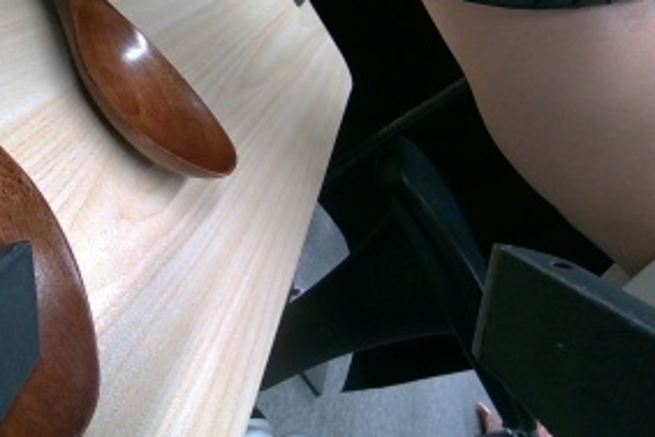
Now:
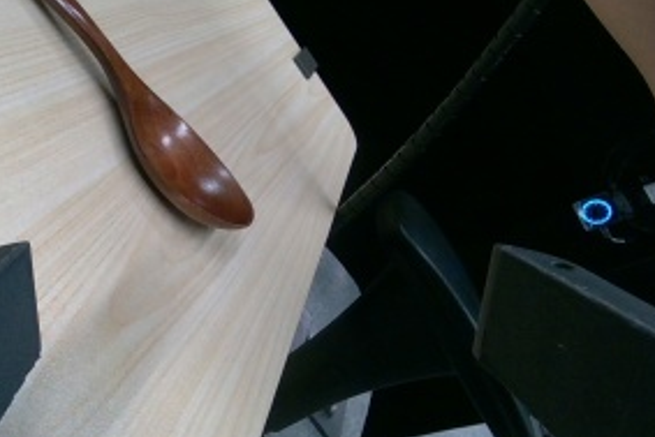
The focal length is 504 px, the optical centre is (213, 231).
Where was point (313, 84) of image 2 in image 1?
[305, 12]
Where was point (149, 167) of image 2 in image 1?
[101, 99]
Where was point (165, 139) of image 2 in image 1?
[124, 64]
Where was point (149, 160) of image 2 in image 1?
[101, 90]
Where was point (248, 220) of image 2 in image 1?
[230, 167]
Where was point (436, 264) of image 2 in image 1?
[439, 216]
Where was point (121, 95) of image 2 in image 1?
[64, 5]
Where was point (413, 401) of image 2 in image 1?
[396, 349]
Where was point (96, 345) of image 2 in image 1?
hidden
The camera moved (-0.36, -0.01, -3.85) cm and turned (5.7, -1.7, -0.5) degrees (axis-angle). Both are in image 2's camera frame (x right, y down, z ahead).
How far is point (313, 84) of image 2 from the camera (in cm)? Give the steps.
Match in image 1: (305, 12)
Lens distortion: small
Corrected for the turn = (305, 12) rotated by (-5.7, 1.7, 0.5) degrees = (318, 69)
Disparity in y = 69 - 84 = -15 px
Pixels from centre = 69 - 231 = -162 px
Depth = (focal length · move down - pixels from centre · move ahead) / disparity = (504 · (-0.01) - (-162) · (-3.85)) / (-15) = (-5.04 - 623.7) / (-15) = -628.74 / (-15) = 41.9 cm
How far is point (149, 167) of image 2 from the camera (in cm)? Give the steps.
Match in image 1: (101, 99)
Lens distortion: small
Corrected for the turn = (101, 99) rotated by (-5.7, 1.7, 0.5) degrees = (120, 151)
Disparity in x = 120 - 149 = -29 px
Pixels from centre = 120 - 213 = -93 px
Depth = (focal length · move right - pixels from centre · move ahead) / disparity = (504 · (-0.36) - (-93) · (-3.85)) / (-29) = (-181.44 - 358.05) / (-29) = -539.49 / (-29) = 18.6 cm
